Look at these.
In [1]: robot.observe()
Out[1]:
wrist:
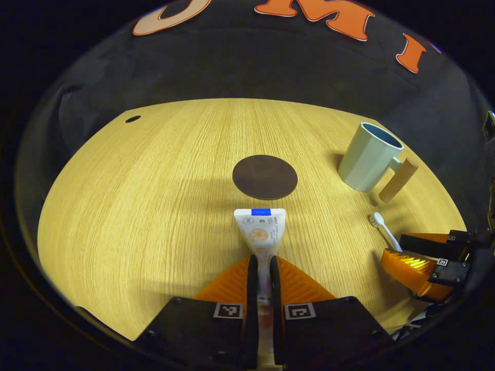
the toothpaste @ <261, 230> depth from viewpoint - 0.126 m
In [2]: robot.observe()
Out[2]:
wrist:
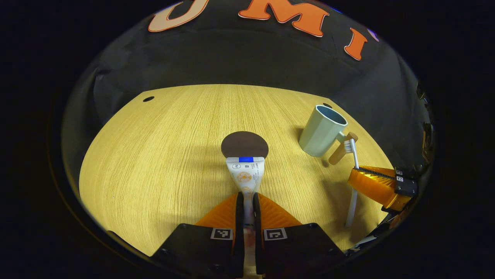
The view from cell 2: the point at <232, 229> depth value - 0.068 m
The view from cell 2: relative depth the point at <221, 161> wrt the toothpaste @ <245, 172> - 0.080 m
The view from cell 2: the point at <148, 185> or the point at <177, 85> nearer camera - the point at <148, 185>
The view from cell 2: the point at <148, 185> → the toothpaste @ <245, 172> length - 0.174 m
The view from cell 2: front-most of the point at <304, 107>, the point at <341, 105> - the point at <304, 107>
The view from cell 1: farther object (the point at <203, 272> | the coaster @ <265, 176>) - the coaster @ <265, 176>
